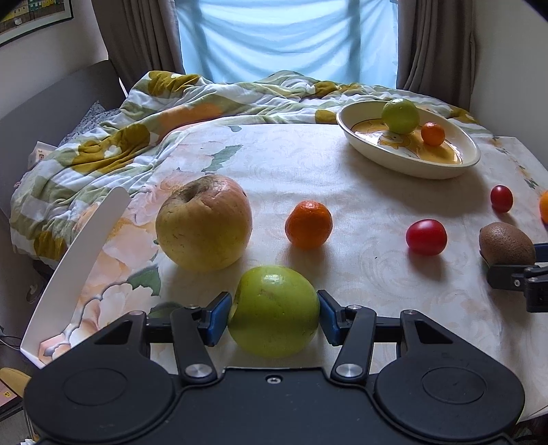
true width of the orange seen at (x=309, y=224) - 32 millimeters
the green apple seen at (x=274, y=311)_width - 43 millimeters
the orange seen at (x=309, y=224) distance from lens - 177 millimeters
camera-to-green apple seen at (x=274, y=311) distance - 112 millimeters
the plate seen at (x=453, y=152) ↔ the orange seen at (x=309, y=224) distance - 265 millimeters
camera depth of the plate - 271 millimeters
